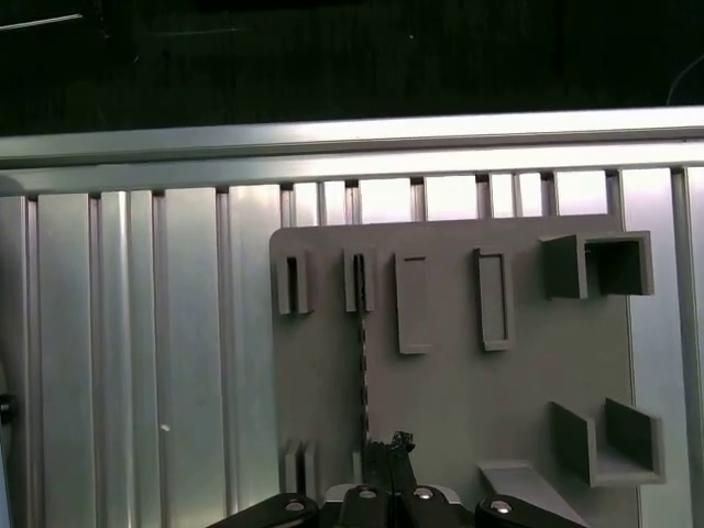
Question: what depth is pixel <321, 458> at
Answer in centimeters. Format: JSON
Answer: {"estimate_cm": 25.4}

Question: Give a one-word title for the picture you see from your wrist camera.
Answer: Workbench

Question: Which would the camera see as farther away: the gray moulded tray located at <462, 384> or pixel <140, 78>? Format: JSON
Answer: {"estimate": "pixel <140, 78>"}

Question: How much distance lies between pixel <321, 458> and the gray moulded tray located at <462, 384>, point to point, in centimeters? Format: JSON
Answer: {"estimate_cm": 9.3}

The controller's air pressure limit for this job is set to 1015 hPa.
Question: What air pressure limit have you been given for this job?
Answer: 1015 hPa

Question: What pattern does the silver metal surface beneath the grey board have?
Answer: Parallel straight grooves

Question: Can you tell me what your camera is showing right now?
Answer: A grey board with raised slots and open box-shaped holders sits on a grooved silver metal surface, with a black gripper at the bottom and a dark area at the top.

